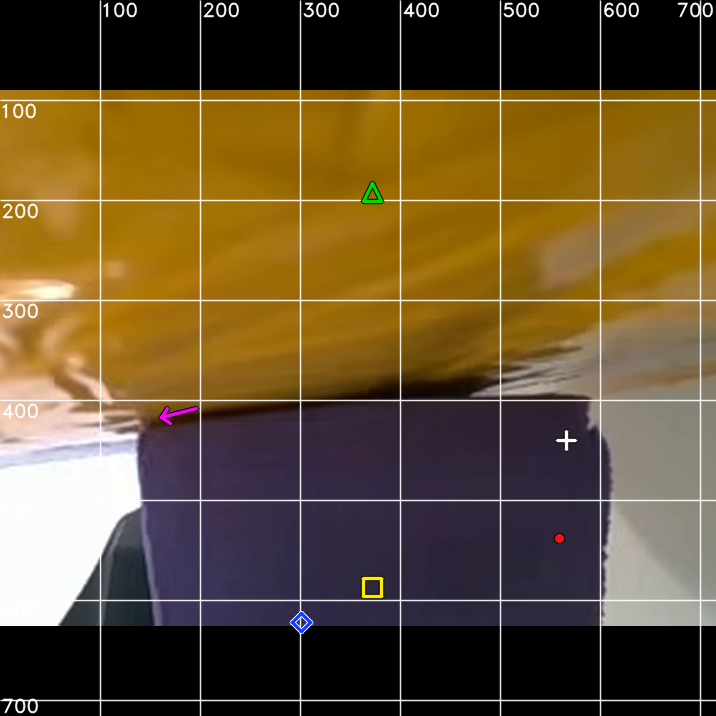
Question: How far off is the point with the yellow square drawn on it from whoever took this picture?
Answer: 0.061 meters

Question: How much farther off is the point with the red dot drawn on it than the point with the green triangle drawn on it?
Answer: 0.025 meters

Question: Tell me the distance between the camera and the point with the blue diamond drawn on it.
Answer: 0.060 meters

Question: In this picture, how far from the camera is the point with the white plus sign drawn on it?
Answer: 0.064 meters

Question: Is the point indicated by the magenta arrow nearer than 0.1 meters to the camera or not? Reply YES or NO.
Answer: YES

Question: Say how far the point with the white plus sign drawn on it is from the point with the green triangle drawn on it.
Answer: 0.031 meters

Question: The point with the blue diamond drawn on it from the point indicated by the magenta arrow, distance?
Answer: 0.016 meters

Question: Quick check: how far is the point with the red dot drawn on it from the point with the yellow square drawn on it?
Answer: 0.013 meters

